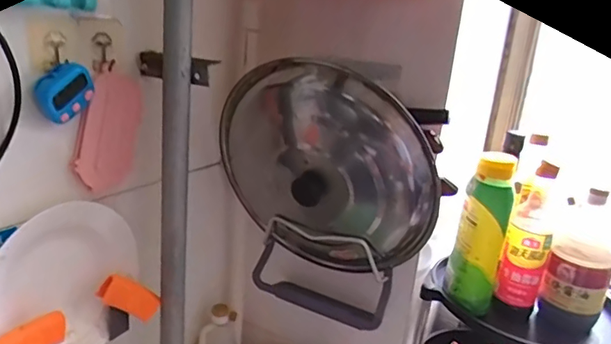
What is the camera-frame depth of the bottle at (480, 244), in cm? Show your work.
Opposite edges: (499, 152), (463, 307)
True span parallel to the image plane ≈ 23.5 cm
Span in pixels = sqrt((499 - 463)^2 + (307 - 152)^2) = 159 px
Focal length ≈ 500 px
Distance = focal length * true span / span in pixels = 500 * 23.5 / 159 = 73.9 cm
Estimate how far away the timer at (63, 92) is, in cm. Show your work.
Opposite edges: (40, 109), (89, 72)
True span parallel to the image plane ≈ 6.7 cm
Span in pixels = sqrt((89 - 40)^2 + (109 - 72)^2) = 61 px
Distance = focal length * true span / span in pixels = 500 * 6.7 / 61 = 54.9 cm
